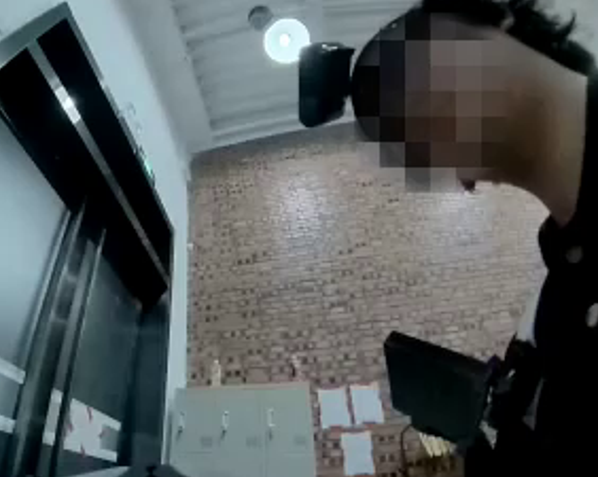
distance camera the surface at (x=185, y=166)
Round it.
~4.5m
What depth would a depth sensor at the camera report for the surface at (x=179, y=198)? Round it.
~3.7m
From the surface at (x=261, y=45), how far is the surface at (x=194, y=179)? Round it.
~2.2m
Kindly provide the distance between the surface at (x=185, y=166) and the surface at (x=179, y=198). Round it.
~1.0m
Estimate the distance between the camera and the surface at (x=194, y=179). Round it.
~4.4m
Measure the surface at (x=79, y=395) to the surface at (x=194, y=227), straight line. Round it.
~2.7m
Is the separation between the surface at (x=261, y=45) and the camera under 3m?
No
